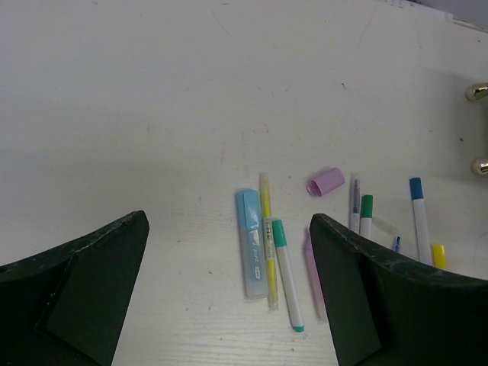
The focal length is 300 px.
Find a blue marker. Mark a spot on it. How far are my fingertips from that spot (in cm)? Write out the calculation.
Where the fingertips would meet: pixel (227, 219), depth ≈ 14.9 cm
Blue marker: pixel (246, 197), depth ≈ 33.5 cm
Forward = object depth - fingertip depth = 33.5 - 14.9 = 18.6 cm
Right of the fingertips ≈ 1.5 cm
Down from the fingertips ≈ -0.3 cm
Distance = √(forward² + right² + down²) = √(18.6² + 1.5² + (-0.3)²) = 18.7 cm
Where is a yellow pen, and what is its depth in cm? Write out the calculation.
Pixel: (270, 252)
Edges: (263, 173), (275, 309)
Apparent size = √((275 - 263)² + (309 - 173)²) = 137 px
Physical size ≈ 15.5 cm
Depth = focal length · physical size / apparent size = 300 · 15.5 / 137 = 33.9 cm
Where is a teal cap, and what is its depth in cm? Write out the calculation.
Pixel: (367, 202)
Edges: (366, 195), (366, 217)
Apparent size = 217 - 195 = 22 px
Physical size ≈ 2.8 cm
Depth = focal length · physical size / apparent size = 300 · 2.8 / 22 = 38.2 cm
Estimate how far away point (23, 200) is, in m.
0.293
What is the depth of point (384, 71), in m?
0.446
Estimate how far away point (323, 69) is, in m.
0.419
